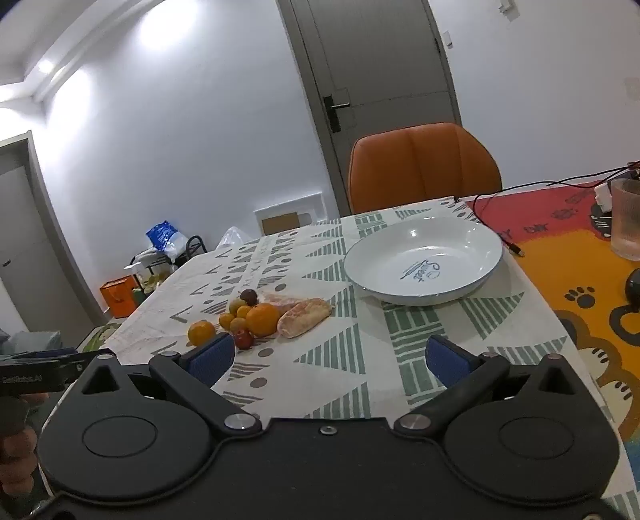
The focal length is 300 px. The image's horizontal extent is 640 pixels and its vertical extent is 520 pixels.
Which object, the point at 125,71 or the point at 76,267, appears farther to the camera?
the point at 76,267

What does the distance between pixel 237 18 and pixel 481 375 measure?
2109 millimetres

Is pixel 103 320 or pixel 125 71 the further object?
pixel 103 320

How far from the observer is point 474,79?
1.180 m

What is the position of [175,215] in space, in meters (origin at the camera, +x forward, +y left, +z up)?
(1.932, 1.098, 0.354)

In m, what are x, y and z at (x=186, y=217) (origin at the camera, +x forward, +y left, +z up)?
(1.939, 1.011, 0.333)

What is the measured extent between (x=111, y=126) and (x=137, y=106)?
29.7 cm

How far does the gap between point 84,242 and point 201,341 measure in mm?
2710

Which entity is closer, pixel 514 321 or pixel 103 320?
pixel 514 321

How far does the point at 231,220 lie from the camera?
6.347 ft

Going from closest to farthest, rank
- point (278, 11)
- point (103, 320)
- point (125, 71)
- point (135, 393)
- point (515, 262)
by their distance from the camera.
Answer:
point (135, 393) < point (515, 262) < point (278, 11) < point (125, 71) < point (103, 320)

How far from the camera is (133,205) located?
1901mm

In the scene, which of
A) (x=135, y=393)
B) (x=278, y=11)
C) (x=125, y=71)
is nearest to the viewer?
(x=135, y=393)

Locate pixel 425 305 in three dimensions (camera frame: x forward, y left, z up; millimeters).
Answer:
(298, -100, -42)

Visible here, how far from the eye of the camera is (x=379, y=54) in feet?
4.674

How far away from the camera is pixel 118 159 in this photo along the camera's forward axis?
174.2cm

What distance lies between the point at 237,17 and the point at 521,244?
78.15 inches

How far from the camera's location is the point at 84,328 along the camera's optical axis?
6.672 feet

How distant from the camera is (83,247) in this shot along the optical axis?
2.075 m

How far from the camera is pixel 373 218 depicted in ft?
2.014

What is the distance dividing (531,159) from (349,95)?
108.3cm

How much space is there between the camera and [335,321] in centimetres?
33.8

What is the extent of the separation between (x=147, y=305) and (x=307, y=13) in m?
1.794
